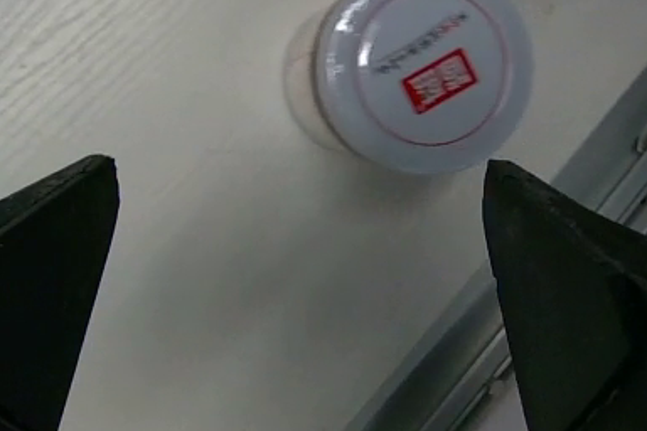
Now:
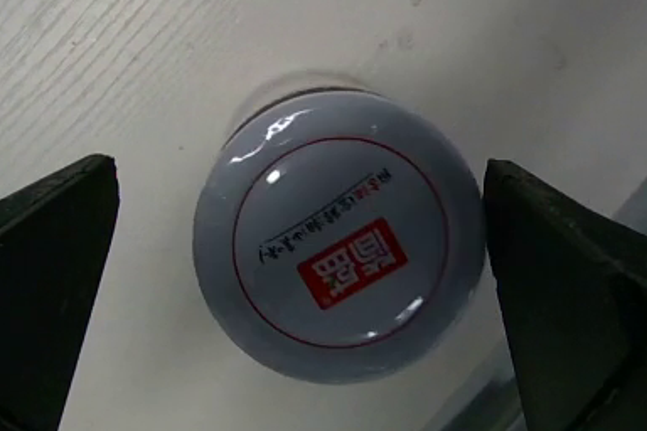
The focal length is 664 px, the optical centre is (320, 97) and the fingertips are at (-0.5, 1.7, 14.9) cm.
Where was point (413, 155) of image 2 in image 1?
[481, 3]
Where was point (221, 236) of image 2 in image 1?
[345, 73]
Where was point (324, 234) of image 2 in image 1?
[420, 57]
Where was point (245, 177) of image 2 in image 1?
[353, 33]
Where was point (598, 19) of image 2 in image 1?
out of view
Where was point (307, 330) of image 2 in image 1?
[410, 131]
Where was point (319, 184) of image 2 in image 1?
[415, 20]
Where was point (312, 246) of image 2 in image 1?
[411, 66]
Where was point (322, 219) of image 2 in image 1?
[418, 47]
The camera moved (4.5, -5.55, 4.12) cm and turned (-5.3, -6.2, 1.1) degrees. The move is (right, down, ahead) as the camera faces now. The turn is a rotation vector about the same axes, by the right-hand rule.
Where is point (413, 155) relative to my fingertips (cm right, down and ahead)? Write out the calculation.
Same point in image 1: (481, 3)
Lens distortion: small
Corrected for the turn = (481, 3) rotated by (5.3, 6.2, -1.1) degrees = (561, -69)
Disparity in y = -69 - 155 = -224 px
Pixels from centre = -69 - 97 = -166 px
Depth = (focal length × move down - pixels from centre × move ahead) / disparity = (664 × (-5.55) - (-166) × 4.12) / (-224) = (-3685.2 - (-683.92)) / (-224) = -3001.28 / (-224) = 13.4 cm
Right of the camera = (x - centre x) × depth / focal length = (413 - 320) × 13.4 / 664 = 1.9 cm
Down from the camera = (y - centre y) × depth / focal length = (155 - 97) × 13.4 / 664 = 1.2 cm
From the fingertips = (right, down, depth) - fingertips = (1.9, 1.2, 13.4) - (-0.5, 1.7, 14.9) = (2.4, -0.5, -1.5) cm
Between the fingers? maybe
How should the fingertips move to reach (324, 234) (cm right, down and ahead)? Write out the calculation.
Same point in image 1: (420, 57)
Lens distortion: small
Corrected for the turn = (420, 57) rotated by (5.3, 6.2, -1.1) degrees = (495, -10)
Disparity in y = -10 - 234 = -244 px
Pixels from centre = -10 - 97 = -107 px
Depth = (focal length × move down - pixels from centre × move ahead) / disparity = (664 × (-5.55) - (-107) × 4.12) / (-244) = (-3685.2 - (-440.84)) / (-244) = -3244.36 / (-244) = 13.3 cm
Right of the camera = (x - centre x) × depth / focal length = (324 - 320) × 13.3 / 664 = 0.1 cm
Down from the camera = (y - centre y) × depth / focal length = (234 - 97) × 13.3 / 664 = 2.7 cm
From the fingertips = (right, down, depth) - fingertips = (0.1, 2.7, 13.3) - (-0.5, 1.7, 14.9) = (0.6, 1.0, -1.6) cm
Between the fingers? yes
